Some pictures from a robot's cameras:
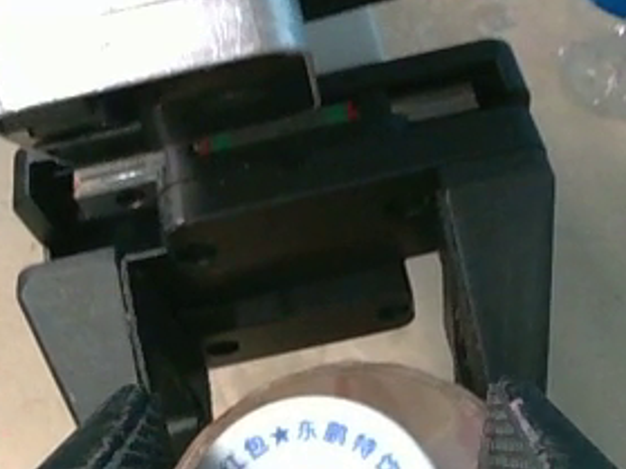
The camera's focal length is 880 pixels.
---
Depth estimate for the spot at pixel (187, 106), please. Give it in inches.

4.8

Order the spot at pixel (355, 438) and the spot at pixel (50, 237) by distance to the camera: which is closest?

spot at pixel (355, 438)

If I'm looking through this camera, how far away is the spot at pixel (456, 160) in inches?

6.1

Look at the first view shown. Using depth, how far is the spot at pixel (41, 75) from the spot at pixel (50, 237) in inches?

2.9

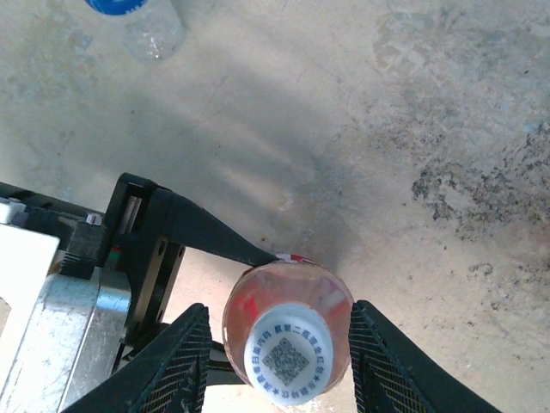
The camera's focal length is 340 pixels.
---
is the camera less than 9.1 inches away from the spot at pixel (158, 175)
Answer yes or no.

no

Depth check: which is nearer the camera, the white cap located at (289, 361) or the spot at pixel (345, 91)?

white cap located at (289, 361)

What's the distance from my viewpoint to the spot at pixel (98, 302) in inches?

3.6

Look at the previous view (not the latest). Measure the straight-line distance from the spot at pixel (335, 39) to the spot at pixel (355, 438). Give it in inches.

4.1

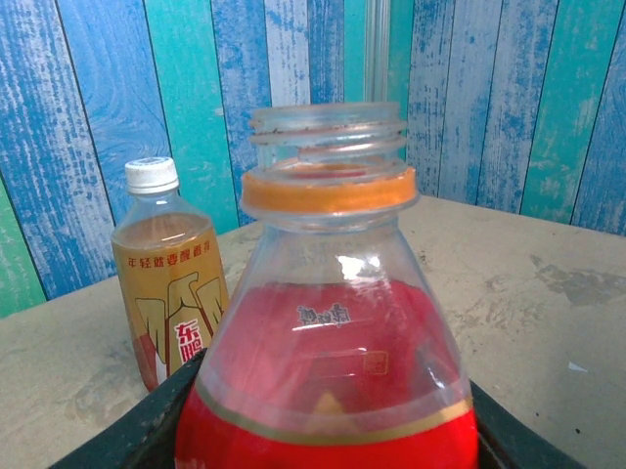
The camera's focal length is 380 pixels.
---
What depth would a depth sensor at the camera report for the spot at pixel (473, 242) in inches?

21.4

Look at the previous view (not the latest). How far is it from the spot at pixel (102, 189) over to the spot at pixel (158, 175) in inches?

2.2

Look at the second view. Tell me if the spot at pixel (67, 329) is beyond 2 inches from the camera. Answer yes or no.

yes

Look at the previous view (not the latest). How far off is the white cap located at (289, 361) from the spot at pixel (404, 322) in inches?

8.4

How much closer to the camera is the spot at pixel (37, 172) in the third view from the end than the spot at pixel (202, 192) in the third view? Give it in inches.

15.9

